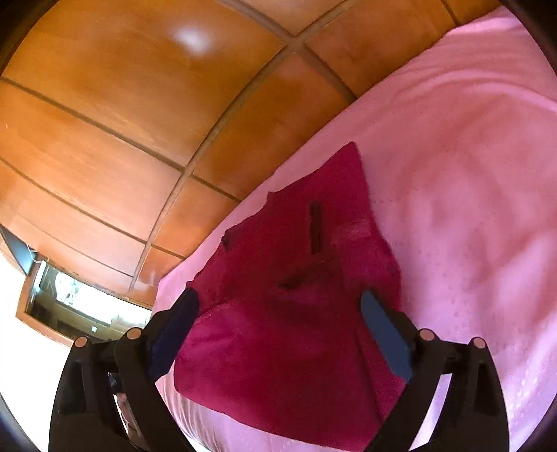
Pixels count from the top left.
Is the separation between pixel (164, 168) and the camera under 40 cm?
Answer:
No
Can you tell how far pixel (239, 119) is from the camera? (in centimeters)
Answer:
41.5 cm
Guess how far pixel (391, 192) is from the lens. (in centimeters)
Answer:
20.9 cm
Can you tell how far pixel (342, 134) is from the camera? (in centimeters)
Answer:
34.5 cm
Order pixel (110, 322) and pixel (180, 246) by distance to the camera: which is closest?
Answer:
Pixel (180, 246)
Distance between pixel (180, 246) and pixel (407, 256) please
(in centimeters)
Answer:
75.2 cm
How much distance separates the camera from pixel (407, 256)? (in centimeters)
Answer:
16.5 cm
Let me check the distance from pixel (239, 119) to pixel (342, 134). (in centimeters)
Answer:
22.4 cm
